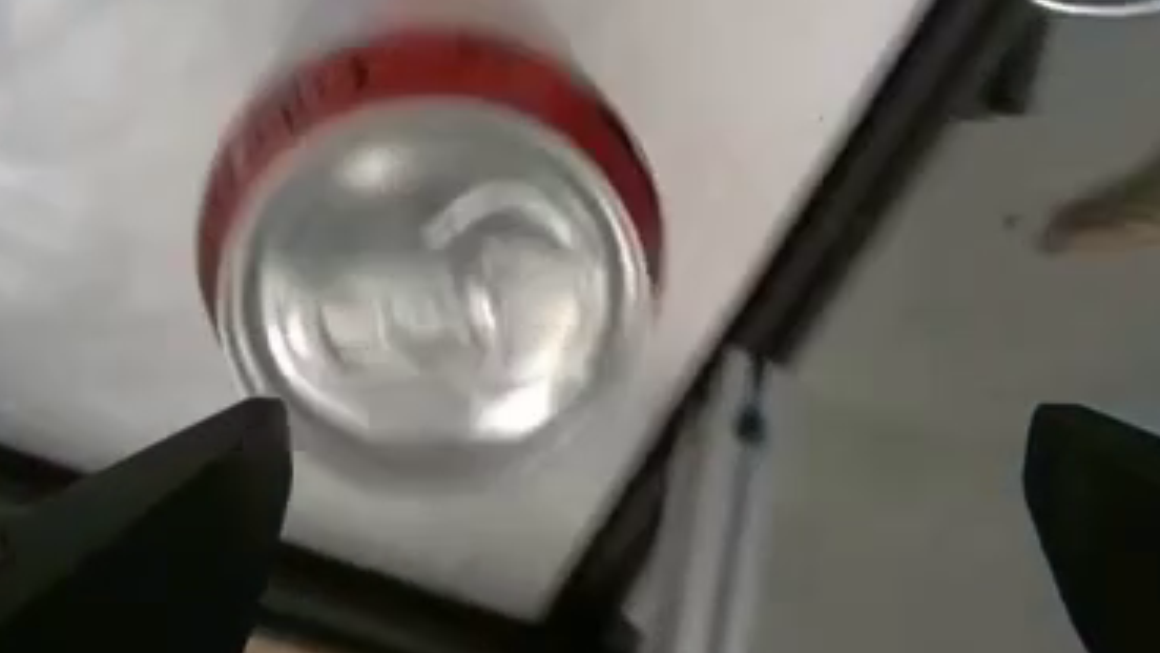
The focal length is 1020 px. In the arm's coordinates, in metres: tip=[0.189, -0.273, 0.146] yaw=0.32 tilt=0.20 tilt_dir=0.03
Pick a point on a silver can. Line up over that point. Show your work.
Silver can: at (433, 200)
Going straight down, the gripper lands at: (572, 348)
Error right in the image ~ -0.017 m
Error up in the image ~ 0.019 m
Image right, in the arm's axes = (cos(yaw), sin(yaw)) = (cos(0.32), sin(0.32)) = (0.949, 0.315)
Image up, in the arm's axes = (-sin(yaw), cos(yaw)) = (-0.315, 0.949)
Move = error right * image right + error up * image up = -0.017 * (0.949, 0.315) + 0.019 * (-0.315, 0.949) = (-0.022, 0.013) m
Goal = tip + move = (0.189, -0.273) + (-0.022, 0.013) = (0.167, -0.260) m
Length of the move = sqrt((-0.022)**2 + 0.013**2) = 0.026 m
Already lined up (within 0.02 m)? 0.026 >= 0.02, so no
